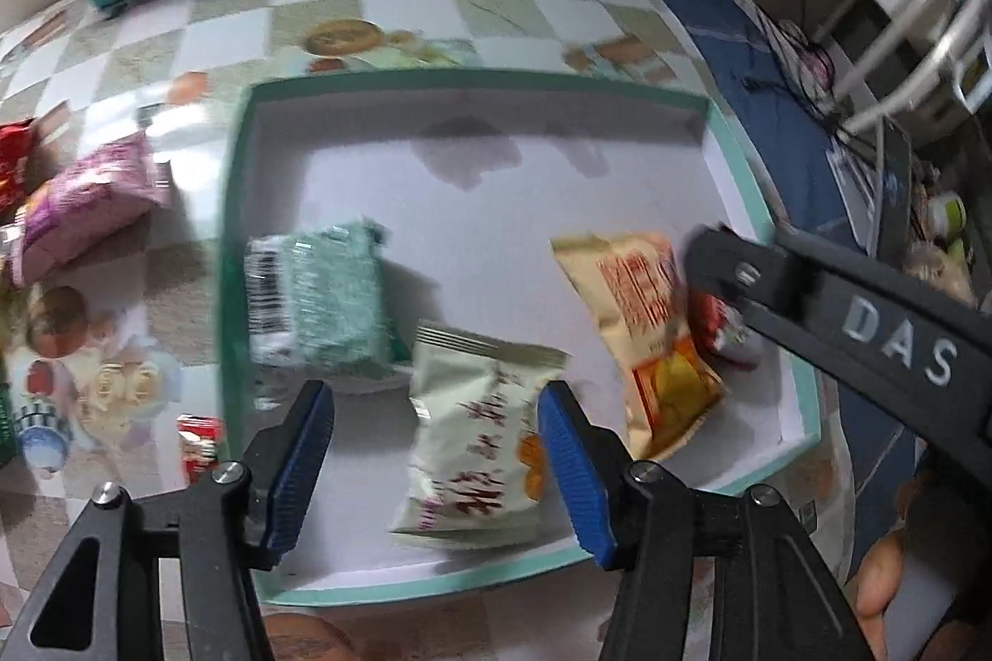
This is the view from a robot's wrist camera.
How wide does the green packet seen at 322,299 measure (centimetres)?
5.1

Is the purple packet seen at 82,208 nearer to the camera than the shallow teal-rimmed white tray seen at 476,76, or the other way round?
purple packet

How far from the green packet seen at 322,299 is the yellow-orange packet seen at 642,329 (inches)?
4.9

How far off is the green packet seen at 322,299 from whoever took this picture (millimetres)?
155

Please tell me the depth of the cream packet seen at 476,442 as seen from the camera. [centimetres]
15.0

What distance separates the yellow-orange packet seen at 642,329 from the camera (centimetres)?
15.8

